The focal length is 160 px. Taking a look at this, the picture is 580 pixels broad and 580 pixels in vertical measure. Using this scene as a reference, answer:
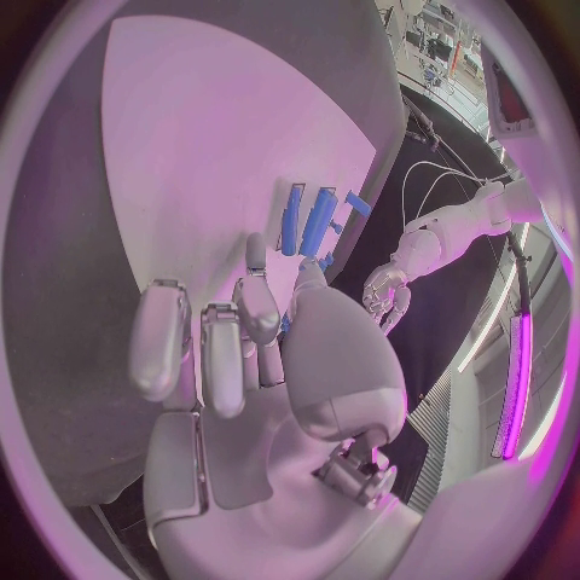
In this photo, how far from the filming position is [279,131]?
3.64 inches

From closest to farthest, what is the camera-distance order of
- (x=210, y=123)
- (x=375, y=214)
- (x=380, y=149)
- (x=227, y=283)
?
1. (x=210, y=123)
2. (x=227, y=283)
3. (x=380, y=149)
4. (x=375, y=214)

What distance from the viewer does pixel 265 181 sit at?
4.35 inches

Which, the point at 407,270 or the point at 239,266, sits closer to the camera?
the point at 239,266

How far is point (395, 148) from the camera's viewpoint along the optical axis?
403 mm

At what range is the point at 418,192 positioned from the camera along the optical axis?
49.3cm

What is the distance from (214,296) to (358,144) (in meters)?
0.25

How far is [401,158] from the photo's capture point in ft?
1.64

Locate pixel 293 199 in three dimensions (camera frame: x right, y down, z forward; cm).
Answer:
(0.7, -6.0, 12.7)

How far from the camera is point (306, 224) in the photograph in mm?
166

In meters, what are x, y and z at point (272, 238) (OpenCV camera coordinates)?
(-0.011, -0.041, 0.157)

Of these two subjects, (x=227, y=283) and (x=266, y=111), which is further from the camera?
(x=227, y=283)

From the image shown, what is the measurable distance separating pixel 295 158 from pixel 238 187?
0.187ft

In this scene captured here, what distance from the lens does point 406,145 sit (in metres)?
0.47

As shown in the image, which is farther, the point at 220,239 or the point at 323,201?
the point at 323,201

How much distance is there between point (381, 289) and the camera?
1.245ft

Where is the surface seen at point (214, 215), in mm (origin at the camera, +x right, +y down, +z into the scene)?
(-44, -38, 93)

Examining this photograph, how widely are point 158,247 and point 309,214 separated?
0.14 metres

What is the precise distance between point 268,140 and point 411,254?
1.321 feet

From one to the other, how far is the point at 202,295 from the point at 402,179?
0.79 m

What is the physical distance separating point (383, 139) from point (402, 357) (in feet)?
3.40

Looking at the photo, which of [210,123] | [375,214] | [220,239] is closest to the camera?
[210,123]

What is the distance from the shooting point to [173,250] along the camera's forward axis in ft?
0.27
